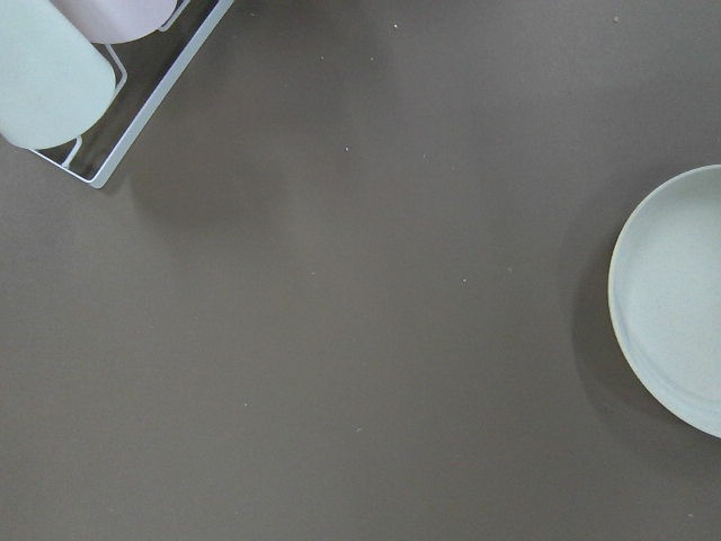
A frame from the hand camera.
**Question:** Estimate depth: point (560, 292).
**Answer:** approximately 15.9 in

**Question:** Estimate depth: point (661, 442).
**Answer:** approximately 15.2 in

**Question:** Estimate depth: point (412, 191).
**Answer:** approximately 16.4 in

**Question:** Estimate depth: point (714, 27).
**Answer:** approximately 17.6 in

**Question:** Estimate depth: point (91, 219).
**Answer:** approximately 16.2 in

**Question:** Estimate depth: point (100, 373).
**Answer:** approximately 15.3 in

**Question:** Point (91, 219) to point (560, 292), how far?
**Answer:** approximately 14.5 in

